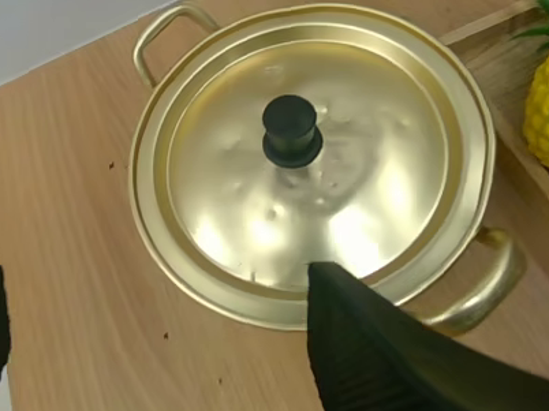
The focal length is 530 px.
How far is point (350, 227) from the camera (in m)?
0.229
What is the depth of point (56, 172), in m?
0.373
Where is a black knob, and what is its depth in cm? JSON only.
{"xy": [292, 138], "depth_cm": 22.6}
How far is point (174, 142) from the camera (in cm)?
27.8
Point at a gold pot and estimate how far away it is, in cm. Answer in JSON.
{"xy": [320, 131], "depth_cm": 25.0}
